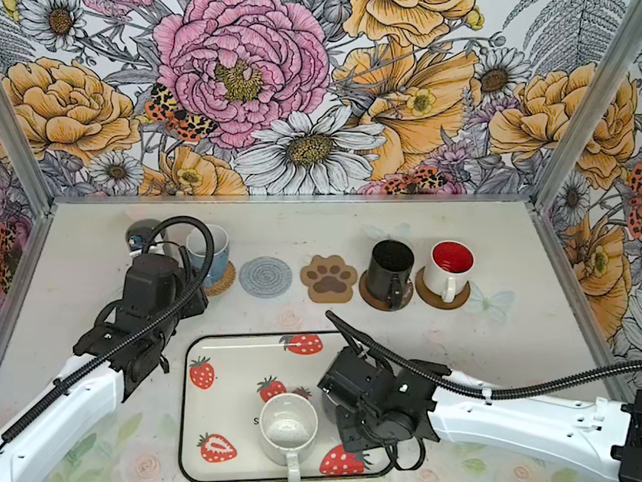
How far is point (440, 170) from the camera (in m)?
1.243
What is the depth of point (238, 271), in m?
1.114
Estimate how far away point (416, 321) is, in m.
1.037
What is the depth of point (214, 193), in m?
1.288
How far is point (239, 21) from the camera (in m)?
0.967
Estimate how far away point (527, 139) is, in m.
1.168
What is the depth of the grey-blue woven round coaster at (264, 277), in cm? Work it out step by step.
Edge pixels: (237, 277), (292, 277)
Real span ≈ 11.4 cm
Span in pixels = 292 − 237 = 55 px
Focal length ≈ 520 px
Distance from the camera = focal length × real span / span in pixels = 520 × 11.4 / 55 = 107.8 cm
